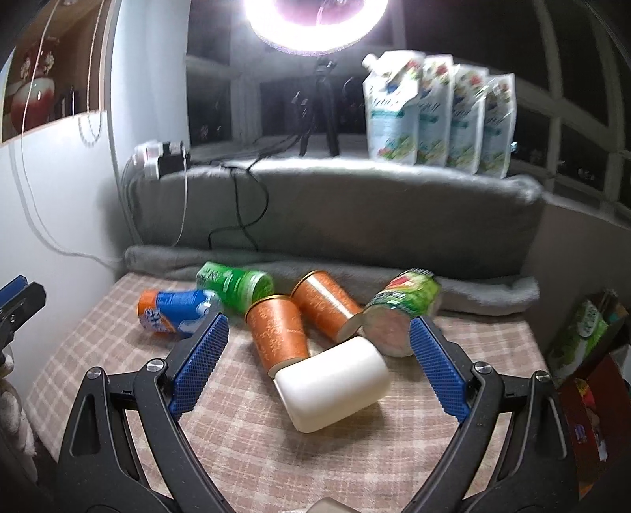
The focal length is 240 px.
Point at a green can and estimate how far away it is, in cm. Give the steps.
Location: (235, 284)
Edge pixels: (231, 310), (238, 267)
Size in the image = sqrt((238 - 231)^2 + (310 - 267)^2) = 44 px
Actual size: about 6.4 cm
Depth = focal length * actual size / size in the image = 240 * 6.4 / 44 = 34.9 cm
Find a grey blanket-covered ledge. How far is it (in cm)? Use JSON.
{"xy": [335, 221], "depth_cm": 35.9}
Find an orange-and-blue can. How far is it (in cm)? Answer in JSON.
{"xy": [174, 312], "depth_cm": 27.4}
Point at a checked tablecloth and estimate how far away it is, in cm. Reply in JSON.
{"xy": [252, 446], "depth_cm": 17.5}
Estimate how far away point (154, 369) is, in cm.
6.4
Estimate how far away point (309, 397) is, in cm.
17.4
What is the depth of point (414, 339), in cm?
10.7
